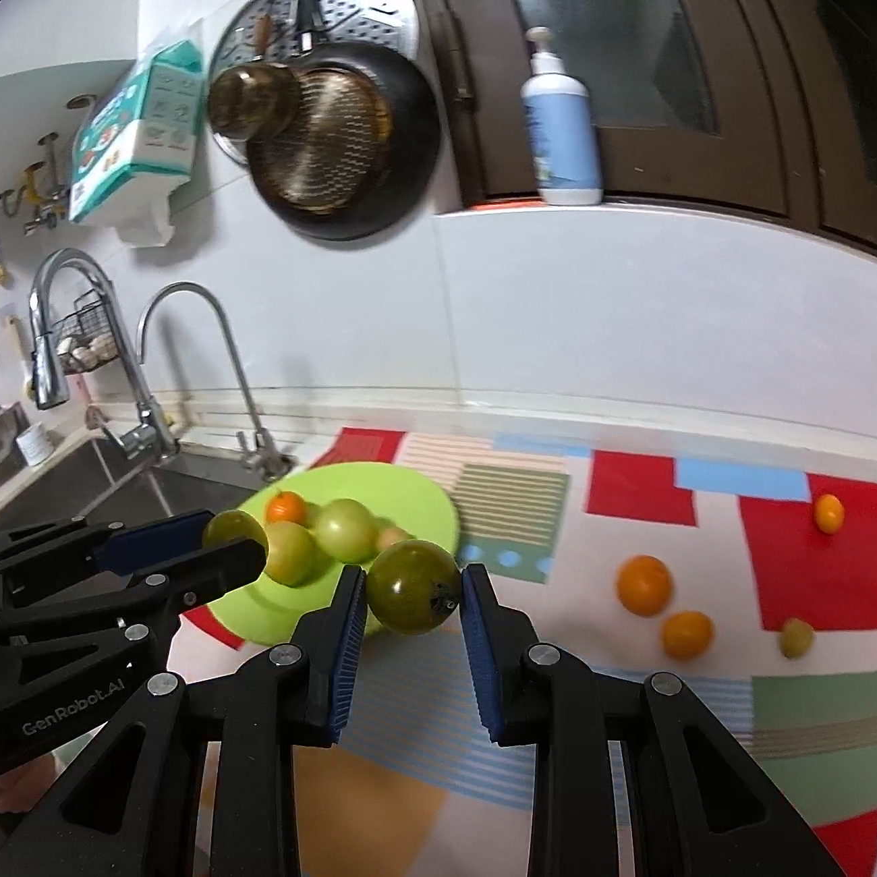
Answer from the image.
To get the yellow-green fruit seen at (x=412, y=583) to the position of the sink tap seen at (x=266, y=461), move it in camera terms 178 mm left, 36 mm up and 374 mm forward.
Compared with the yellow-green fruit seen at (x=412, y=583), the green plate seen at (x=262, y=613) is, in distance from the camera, farther.
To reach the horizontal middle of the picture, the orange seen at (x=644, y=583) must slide left.
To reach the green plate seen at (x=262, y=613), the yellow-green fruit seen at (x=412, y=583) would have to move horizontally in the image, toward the left.
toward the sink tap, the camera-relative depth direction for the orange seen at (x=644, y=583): farther
